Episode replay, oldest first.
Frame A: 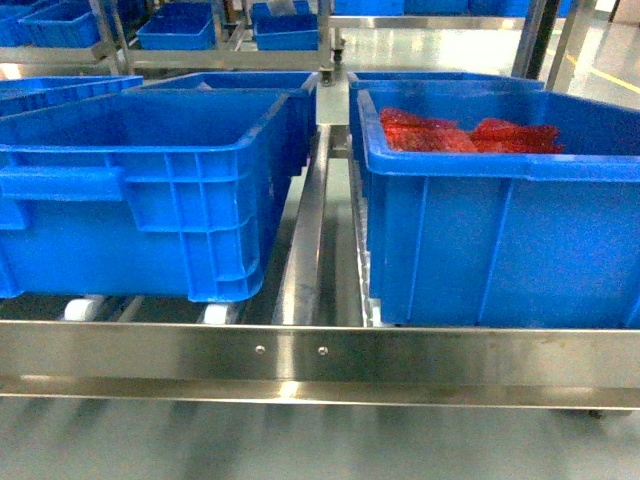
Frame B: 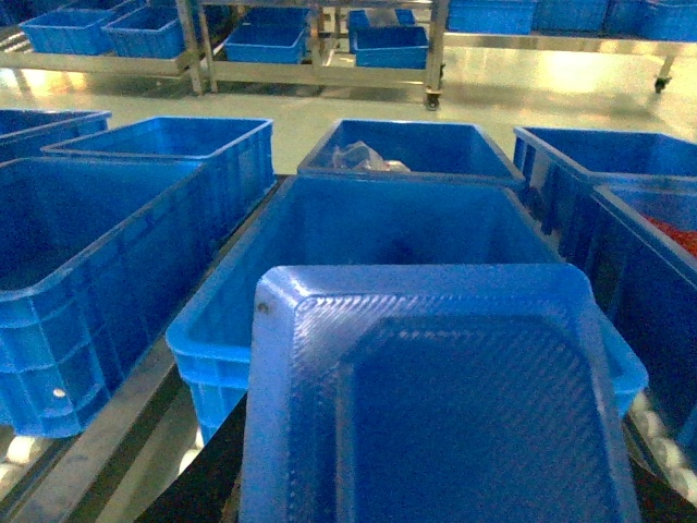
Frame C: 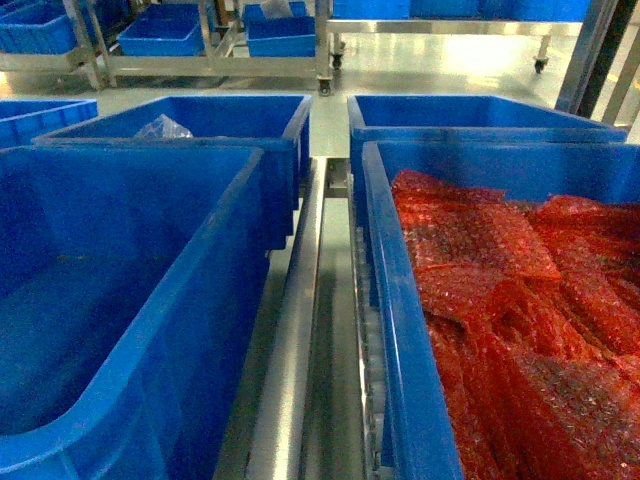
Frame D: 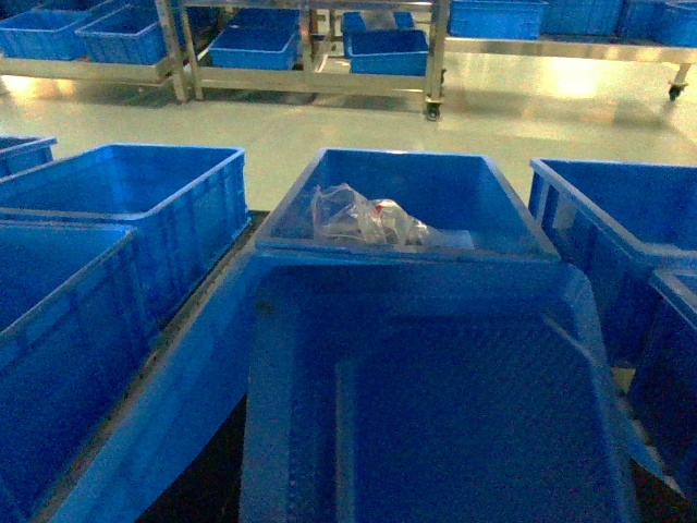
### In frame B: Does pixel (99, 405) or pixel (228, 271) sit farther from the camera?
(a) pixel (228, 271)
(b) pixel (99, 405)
(b)

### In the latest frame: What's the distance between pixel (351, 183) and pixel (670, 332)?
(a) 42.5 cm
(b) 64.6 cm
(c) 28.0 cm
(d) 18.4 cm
(b)

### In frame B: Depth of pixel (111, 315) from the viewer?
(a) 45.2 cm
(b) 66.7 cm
(a)

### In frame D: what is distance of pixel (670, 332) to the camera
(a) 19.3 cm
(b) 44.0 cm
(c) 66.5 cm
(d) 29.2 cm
(b)

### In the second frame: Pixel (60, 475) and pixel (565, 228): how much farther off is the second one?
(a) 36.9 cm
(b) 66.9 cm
(a)

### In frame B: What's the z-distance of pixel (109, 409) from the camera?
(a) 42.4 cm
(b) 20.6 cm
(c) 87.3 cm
(a)

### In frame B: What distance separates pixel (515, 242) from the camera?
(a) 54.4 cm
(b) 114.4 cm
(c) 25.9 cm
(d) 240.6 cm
(a)

